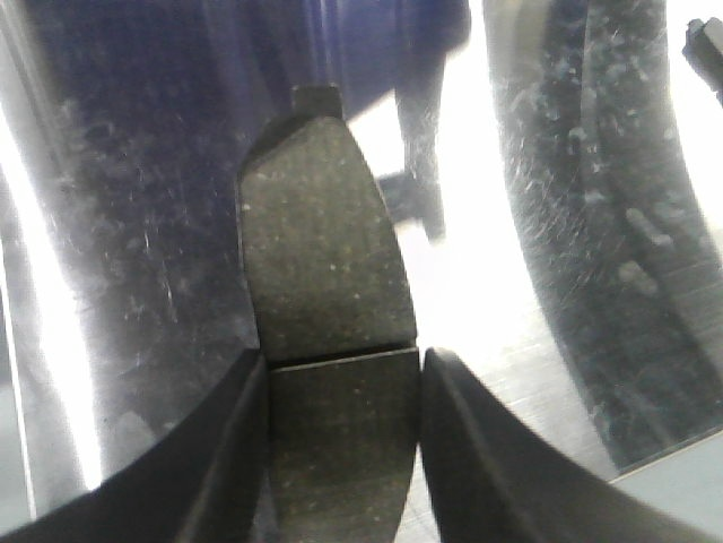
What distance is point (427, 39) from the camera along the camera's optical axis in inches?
14.33

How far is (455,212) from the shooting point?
1.029 ft

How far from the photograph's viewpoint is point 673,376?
29.6 centimetres

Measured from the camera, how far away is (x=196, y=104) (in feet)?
1.032

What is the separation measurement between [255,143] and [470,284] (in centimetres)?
20.1

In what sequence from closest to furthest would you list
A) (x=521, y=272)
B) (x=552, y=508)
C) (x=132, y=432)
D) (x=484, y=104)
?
1. (x=552, y=508)
2. (x=132, y=432)
3. (x=521, y=272)
4. (x=484, y=104)

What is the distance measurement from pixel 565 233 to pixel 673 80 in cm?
16.4

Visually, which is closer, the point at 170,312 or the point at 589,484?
the point at 589,484

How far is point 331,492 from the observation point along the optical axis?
12.8 centimetres

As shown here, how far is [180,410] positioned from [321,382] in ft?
0.504

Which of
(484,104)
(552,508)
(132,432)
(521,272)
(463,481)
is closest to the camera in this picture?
(552,508)

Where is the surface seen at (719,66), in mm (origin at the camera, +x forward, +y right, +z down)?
(405, 269, -129)

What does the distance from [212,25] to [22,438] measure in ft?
0.798

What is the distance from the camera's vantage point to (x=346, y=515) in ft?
0.423

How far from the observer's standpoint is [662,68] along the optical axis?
1.295ft

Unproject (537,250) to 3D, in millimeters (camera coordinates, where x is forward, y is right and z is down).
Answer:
(313, 106, 3)

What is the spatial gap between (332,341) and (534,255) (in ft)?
0.711

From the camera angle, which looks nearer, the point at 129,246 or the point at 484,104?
the point at 129,246

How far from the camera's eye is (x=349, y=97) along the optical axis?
33.4cm

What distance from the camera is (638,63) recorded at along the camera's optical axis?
39.3 centimetres

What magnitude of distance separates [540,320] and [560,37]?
210 mm

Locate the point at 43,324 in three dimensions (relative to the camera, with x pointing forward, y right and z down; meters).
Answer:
(0.259, -0.139, 0.036)

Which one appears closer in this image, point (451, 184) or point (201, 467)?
point (201, 467)
